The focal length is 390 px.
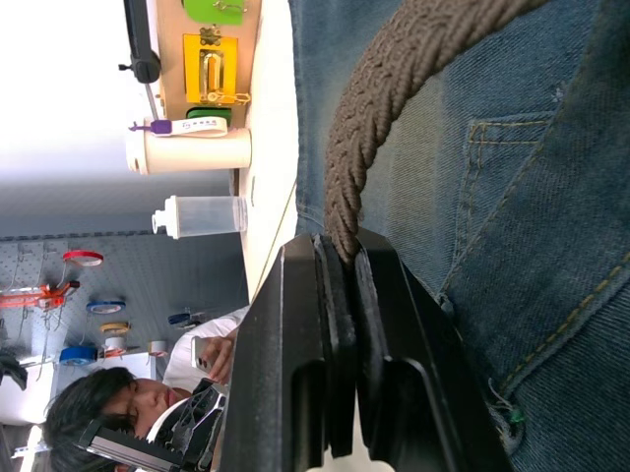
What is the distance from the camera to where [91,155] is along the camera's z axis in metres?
0.832

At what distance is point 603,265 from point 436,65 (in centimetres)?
7.0

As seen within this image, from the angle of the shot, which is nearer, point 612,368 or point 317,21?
point 612,368

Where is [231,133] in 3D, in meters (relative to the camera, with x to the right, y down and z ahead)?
(-0.133, -0.157, 0.625)

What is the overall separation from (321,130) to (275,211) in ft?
0.637

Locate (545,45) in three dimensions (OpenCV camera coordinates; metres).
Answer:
(0.067, -0.053, 0.110)

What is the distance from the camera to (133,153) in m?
0.582

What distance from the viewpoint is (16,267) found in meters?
0.917

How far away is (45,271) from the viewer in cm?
94.8

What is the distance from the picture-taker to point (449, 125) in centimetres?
15.4

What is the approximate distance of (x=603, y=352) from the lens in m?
0.095

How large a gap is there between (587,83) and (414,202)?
9.0cm

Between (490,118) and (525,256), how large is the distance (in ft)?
0.160

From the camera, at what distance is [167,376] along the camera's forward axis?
0.993 meters

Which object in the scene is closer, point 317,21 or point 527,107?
point 527,107

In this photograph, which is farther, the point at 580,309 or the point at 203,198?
the point at 203,198

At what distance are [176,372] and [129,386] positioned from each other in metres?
0.161

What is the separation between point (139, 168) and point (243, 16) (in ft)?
0.911

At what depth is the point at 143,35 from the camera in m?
0.496

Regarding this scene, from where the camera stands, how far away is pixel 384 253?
0.236 feet

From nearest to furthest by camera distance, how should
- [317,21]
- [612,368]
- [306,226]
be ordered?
[612,368]
[317,21]
[306,226]

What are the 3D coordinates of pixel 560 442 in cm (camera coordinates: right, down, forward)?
(6.9, 6.0, 10.5)

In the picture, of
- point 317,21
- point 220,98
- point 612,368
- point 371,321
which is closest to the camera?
point 371,321
